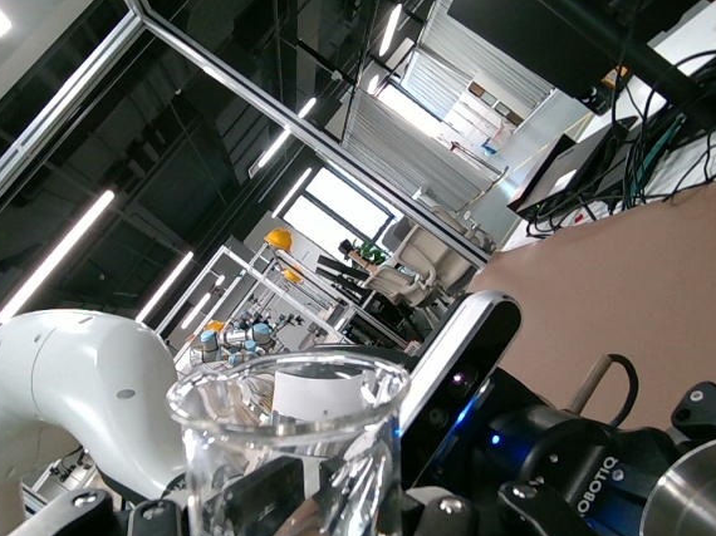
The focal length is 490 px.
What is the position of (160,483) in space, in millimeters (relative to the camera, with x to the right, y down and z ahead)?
(-123, 134, 294)

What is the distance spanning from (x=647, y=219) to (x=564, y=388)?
11.51 inches

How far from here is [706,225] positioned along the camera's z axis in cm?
57.2

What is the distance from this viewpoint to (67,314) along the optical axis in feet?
1.228

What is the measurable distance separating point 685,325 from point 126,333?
51.5 centimetres

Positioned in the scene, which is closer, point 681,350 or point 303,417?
point 303,417

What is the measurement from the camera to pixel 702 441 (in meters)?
0.198

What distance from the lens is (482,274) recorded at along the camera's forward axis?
1.276 meters

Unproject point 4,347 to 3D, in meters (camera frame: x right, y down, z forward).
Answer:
(-0.269, 0.060, 0.358)

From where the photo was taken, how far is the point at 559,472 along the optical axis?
0.674ft

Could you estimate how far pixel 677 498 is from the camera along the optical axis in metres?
0.158

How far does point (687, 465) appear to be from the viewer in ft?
0.533

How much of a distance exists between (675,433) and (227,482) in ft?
0.674

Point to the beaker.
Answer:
[288,456]

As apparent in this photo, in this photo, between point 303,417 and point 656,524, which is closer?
point 303,417

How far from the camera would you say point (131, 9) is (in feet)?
4.086

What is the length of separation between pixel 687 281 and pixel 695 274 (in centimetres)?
1.1

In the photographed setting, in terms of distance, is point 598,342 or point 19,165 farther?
point 19,165
